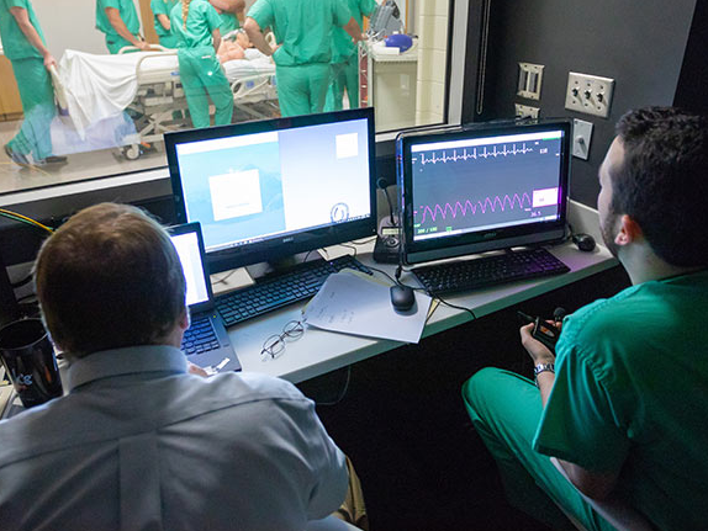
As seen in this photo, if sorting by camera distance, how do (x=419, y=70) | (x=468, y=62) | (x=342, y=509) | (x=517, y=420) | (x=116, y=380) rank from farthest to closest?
(x=419, y=70), (x=468, y=62), (x=517, y=420), (x=342, y=509), (x=116, y=380)

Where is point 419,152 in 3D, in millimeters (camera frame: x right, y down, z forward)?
(188, -320, 1443)

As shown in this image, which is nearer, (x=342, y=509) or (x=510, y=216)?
(x=342, y=509)

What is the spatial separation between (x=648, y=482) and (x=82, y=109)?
385 centimetres

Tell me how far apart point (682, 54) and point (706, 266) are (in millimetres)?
785

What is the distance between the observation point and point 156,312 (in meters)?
0.70

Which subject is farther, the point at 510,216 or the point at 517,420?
the point at 510,216

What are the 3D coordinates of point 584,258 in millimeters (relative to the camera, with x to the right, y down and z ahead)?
(729, -24, 1613)

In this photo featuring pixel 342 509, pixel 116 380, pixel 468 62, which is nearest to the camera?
pixel 116 380

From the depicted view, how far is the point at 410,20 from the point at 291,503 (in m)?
4.54

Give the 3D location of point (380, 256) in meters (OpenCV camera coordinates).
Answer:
(0.08, -0.03, 1.61)

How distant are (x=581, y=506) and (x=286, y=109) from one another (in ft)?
10.3

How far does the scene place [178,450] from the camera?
1.99 ft

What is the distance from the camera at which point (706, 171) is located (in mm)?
841

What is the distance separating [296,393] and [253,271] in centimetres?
86

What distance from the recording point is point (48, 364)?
3.48 feet

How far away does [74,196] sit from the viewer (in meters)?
1.55

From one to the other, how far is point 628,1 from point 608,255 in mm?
765

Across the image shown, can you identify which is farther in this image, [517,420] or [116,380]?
[517,420]

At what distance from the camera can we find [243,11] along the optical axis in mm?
4254

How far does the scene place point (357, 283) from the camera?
4.85 ft

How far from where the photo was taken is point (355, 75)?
152 inches

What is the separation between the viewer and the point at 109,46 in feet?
14.1
